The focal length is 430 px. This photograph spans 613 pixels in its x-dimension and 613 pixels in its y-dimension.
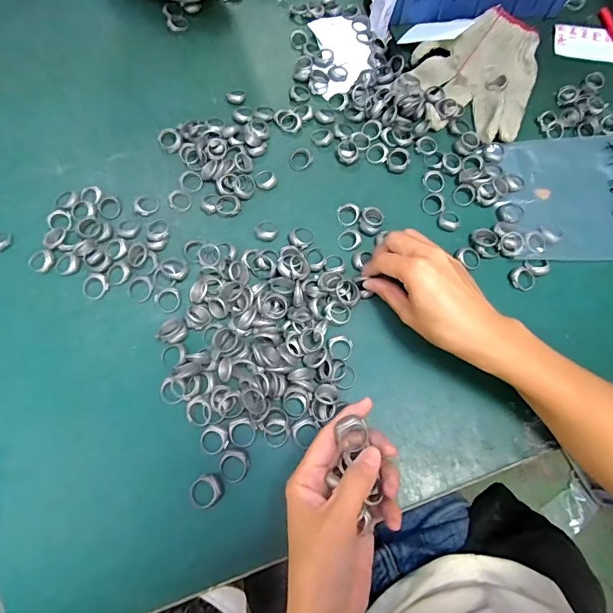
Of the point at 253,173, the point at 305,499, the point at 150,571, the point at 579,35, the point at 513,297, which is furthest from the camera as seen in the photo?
the point at 579,35

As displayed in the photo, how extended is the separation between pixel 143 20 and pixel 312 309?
1.452 feet

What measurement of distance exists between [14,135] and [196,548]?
0.460 m

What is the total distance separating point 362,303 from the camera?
0.389m

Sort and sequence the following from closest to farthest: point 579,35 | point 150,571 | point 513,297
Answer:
point 150,571 → point 513,297 → point 579,35

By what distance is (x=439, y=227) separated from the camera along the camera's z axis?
1.371 feet

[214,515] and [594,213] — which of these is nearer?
[214,515]

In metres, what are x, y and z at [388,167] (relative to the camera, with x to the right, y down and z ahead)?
(0.087, -0.148, 0.443)

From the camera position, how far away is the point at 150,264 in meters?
0.406

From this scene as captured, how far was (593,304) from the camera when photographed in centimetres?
39.0

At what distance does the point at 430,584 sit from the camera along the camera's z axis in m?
0.395

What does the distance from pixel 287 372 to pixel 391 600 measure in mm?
228

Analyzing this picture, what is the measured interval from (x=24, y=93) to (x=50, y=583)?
0.492 m

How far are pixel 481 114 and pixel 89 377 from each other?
47.6 cm

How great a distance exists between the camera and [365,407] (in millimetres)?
307

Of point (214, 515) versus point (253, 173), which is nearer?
point (214, 515)

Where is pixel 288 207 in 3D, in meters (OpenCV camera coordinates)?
(-0.018, -0.102, 0.434)

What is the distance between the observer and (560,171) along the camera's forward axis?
44.1 cm

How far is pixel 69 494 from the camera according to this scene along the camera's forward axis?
34.9cm

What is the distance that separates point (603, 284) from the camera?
393 mm

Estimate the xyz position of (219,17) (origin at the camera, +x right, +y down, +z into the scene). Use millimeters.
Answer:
(-111, -372, 530)

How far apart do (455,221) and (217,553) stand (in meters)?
0.356

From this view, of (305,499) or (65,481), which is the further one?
(65,481)
